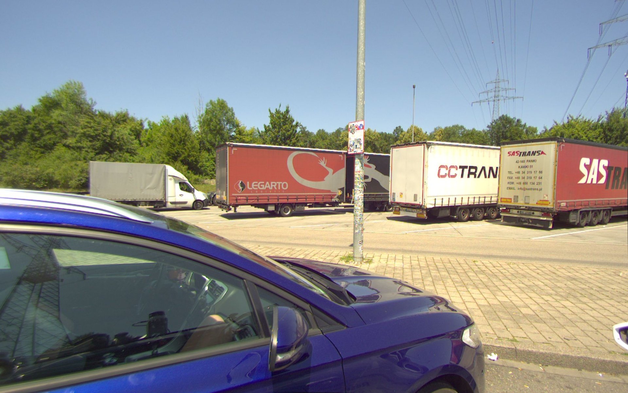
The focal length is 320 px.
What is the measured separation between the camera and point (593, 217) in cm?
1680

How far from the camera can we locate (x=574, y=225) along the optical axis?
1560 cm

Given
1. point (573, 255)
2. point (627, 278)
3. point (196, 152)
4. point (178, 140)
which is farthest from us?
point (196, 152)

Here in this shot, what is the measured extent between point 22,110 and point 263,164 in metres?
42.4

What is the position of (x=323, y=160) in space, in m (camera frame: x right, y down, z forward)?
(0.44, -2.33, 20.35)

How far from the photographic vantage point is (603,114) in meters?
36.2

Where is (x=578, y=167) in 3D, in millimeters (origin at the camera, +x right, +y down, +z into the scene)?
(12576, -1443, 15452)

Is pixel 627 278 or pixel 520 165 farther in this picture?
pixel 520 165

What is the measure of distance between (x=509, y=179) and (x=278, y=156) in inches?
479

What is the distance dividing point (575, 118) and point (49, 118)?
6643 cm

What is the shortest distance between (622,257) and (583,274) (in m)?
3.79

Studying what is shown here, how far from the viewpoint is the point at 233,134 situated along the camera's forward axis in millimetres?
42063

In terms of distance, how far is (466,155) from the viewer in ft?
57.1

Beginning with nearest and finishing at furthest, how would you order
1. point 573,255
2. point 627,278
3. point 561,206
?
1. point 627,278
2. point 573,255
3. point 561,206

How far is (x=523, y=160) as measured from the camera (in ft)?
49.9

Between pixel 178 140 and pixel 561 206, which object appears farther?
pixel 178 140

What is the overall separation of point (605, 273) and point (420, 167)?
1046 cm

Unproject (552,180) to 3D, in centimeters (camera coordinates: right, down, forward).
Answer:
(1039, -78, 1419)

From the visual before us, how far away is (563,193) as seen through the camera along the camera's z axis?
1451 cm

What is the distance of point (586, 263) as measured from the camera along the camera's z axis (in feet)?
21.1

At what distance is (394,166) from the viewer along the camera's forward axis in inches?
687

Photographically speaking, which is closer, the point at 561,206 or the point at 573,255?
the point at 573,255

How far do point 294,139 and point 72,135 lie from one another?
28994mm
